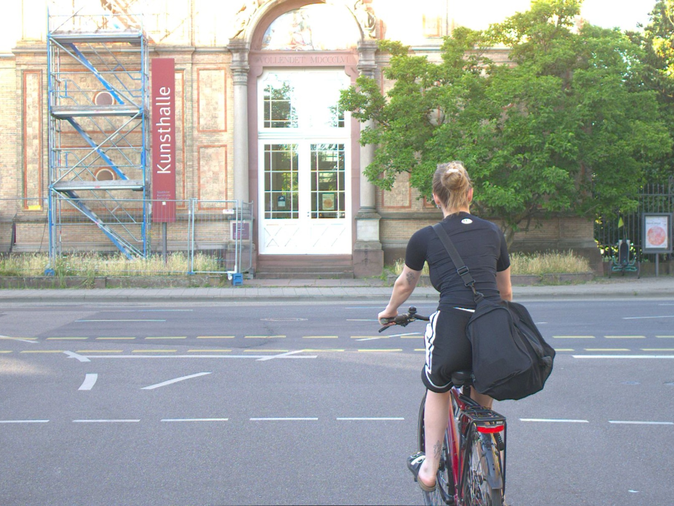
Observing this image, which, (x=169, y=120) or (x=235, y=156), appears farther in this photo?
(x=235, y=156)

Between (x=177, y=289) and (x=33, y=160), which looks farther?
(x=33, y=160)

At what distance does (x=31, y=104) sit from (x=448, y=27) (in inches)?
472

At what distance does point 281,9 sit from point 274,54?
1251 mm

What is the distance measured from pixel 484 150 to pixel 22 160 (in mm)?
14054

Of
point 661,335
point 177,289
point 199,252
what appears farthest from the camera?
point 199,252

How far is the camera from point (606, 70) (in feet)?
120

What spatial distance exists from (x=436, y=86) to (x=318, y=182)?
498 centimetres

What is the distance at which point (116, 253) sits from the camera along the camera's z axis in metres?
40.6

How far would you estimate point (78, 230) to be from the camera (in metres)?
40.8

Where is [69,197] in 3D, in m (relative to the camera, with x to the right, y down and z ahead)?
(-7.56, -1.56, 40.78)

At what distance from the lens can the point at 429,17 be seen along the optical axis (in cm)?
4069

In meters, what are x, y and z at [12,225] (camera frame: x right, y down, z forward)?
(-9.35, -0.79, 41.49)

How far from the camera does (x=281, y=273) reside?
4009 centimetres

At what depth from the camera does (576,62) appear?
1511 inches

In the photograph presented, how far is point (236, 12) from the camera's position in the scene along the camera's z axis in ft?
134

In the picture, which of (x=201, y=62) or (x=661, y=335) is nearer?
(x=661, y=335)

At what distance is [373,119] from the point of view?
40.8 meters

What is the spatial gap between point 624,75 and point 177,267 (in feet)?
43.3

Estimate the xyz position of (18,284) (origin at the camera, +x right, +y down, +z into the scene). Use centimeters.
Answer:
(-802, 79, 3632)

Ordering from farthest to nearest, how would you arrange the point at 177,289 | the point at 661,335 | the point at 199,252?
the point at 199,252, the point at 177,289, the point at 661,335

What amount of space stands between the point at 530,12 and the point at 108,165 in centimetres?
1266

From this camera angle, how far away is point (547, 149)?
36.1 meters
